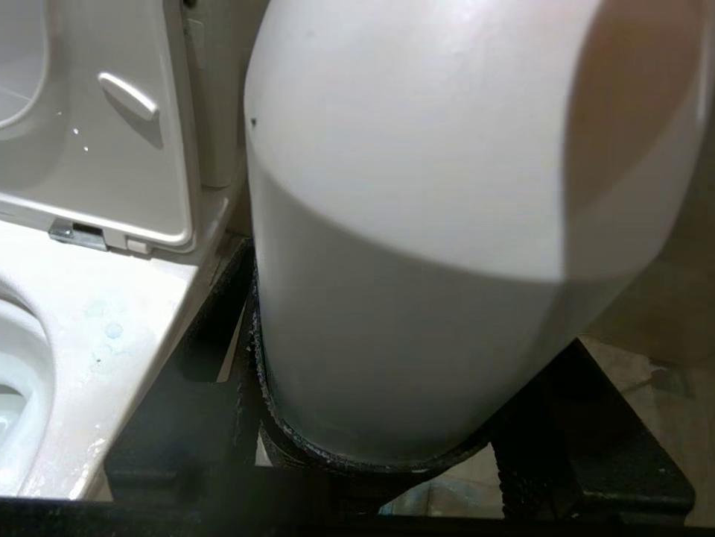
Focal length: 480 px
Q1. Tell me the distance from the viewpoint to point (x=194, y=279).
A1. About 18.4 inches.

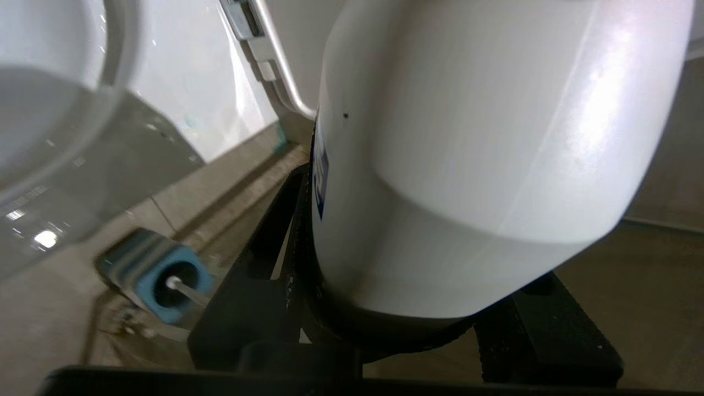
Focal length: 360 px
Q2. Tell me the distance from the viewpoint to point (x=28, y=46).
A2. About 11.6 inches.

